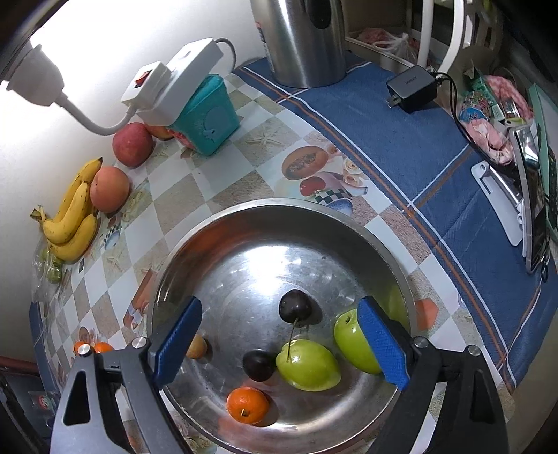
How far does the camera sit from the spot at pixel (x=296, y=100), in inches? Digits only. 10.0
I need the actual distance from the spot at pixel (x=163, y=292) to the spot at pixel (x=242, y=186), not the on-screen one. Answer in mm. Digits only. 138
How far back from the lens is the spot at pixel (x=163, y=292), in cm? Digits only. 18.0
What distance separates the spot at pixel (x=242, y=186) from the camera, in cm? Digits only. 22.5
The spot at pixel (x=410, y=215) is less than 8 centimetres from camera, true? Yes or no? No.
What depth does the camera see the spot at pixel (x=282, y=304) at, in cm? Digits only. 16.4
